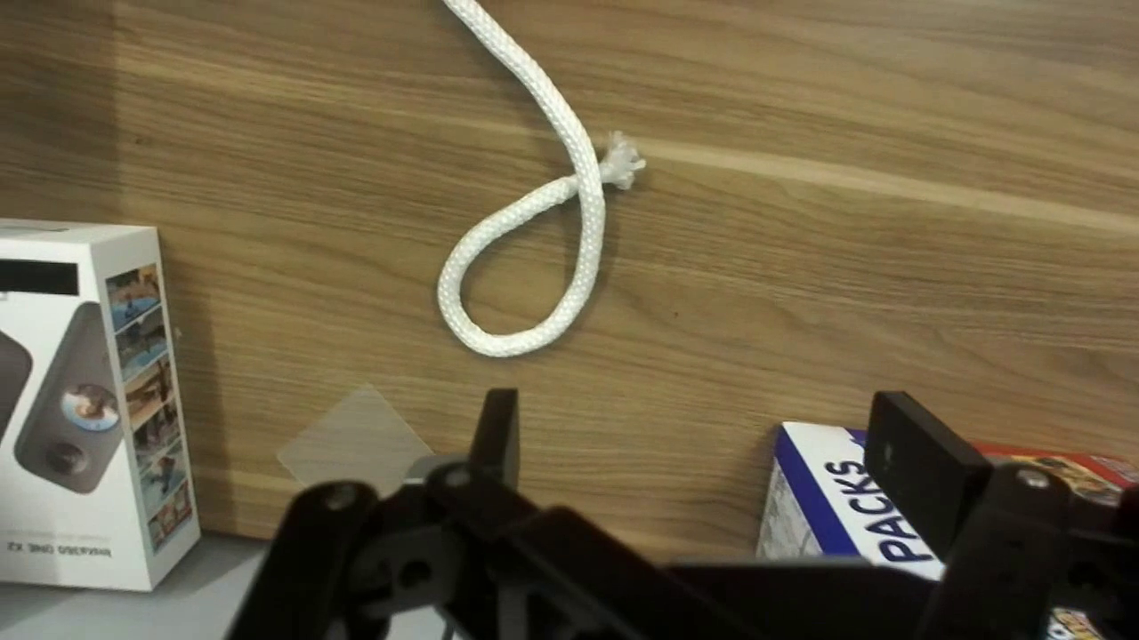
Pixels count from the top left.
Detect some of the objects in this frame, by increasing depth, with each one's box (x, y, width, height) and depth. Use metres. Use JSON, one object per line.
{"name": "white camera box", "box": [756, 422, 383, 218], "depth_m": 0.352}
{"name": "white rope", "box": [437, 0, 208, 357], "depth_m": 0.385}
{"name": "white camera box", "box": [0, 219, 200, 372], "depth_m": 0.407}
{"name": "translucent plastic sheet", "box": [278, 386, 154, 109], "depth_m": 0.459}

